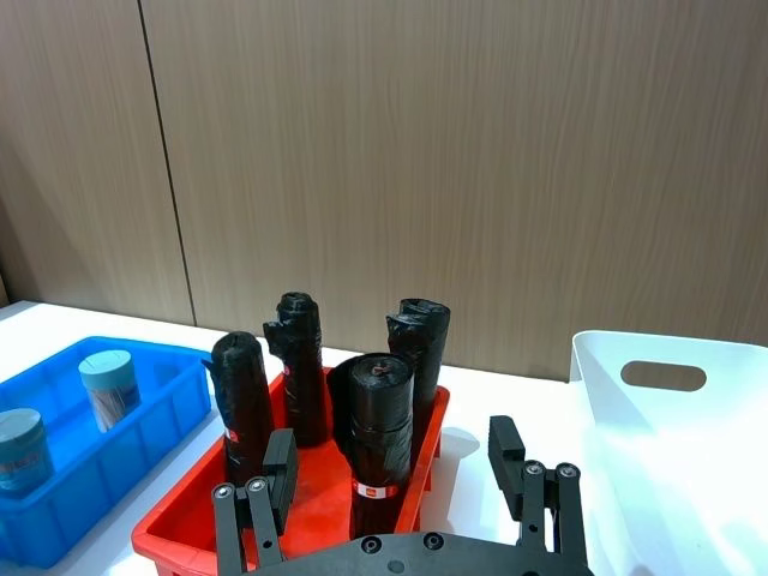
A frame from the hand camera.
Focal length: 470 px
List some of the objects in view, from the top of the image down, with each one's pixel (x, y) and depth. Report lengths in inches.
- black plastic bag roll: [418, 334], 16.0 in
- black plastic bag roll: [295, 337], 17.2 in
- black plastic bag roll: [237, 369], 13.5 in
- plastic container: [108, 378], 18.6 in
- black plastic bag roll: [371, 395], 11.9 in
- plastic container: [25, 459], 15.1 in
- plastic container: [678, 467], 17.9 in
- blue plastic tray: [94, 469], 15.1 in
- red plastic tray: [178, 534], 13.3 in

